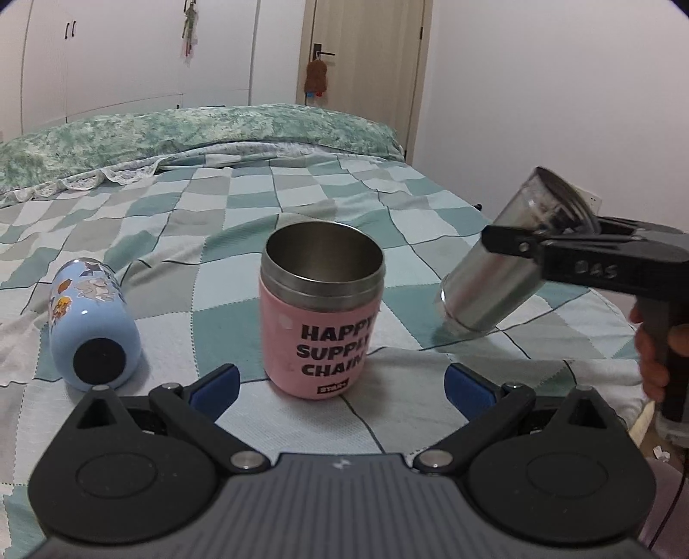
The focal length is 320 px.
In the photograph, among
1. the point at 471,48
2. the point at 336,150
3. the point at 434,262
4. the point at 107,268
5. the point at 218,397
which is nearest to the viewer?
the point at 218,397

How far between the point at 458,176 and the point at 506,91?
68.2 centimetres

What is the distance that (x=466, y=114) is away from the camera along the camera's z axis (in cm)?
175.1

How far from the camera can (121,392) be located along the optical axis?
8.14 inches

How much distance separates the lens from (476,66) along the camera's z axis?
1552mm

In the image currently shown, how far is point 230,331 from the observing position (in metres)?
0.28

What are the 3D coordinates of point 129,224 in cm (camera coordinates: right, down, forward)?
(-37.2, -10.8, 45.8)

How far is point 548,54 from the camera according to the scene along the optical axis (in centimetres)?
105.6

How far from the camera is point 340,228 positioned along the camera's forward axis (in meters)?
0.23

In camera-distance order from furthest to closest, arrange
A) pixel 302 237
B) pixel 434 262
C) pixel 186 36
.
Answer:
pixel 186 36
pixel 434 262
pixel 302 237

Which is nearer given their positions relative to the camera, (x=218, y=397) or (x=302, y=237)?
(x=218, y=397)

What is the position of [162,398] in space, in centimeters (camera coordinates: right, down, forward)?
(-5.6, 3.4, 8.2)

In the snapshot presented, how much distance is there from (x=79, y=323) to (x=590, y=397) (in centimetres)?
28.4

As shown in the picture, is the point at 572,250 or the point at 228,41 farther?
the point at 228,41

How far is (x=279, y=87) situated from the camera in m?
1.77

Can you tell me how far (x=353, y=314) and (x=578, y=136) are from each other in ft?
5.14

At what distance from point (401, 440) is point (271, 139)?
87.3 centimetres

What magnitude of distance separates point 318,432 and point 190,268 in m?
0.27

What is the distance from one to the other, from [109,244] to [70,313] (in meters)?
0.28

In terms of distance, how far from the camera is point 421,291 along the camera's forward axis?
0.38 metres

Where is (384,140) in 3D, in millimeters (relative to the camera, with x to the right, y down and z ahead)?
(138, -515, 1043)

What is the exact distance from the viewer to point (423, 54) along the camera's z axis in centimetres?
189.2
